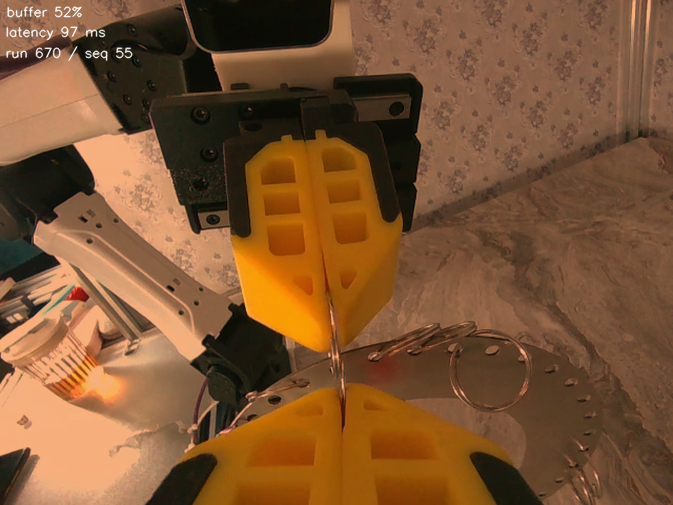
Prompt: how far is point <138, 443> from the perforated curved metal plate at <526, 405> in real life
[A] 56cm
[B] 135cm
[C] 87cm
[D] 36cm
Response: [A] 56cm

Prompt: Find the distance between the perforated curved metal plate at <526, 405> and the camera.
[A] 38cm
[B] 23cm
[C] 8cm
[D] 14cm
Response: [D] 14cm

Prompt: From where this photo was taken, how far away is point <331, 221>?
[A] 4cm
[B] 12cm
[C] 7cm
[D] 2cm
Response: [B] 12cm

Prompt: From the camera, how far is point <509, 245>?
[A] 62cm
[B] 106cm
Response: [A] 62cm

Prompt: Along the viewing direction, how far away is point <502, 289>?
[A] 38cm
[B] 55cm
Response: [B] 55cm

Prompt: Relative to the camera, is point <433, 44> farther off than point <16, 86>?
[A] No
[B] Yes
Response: [B] Yes

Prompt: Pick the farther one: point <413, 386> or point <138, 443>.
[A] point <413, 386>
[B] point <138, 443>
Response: [B] point <138, 443>

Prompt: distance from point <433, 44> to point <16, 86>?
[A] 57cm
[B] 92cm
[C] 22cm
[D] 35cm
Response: [A] 57cm

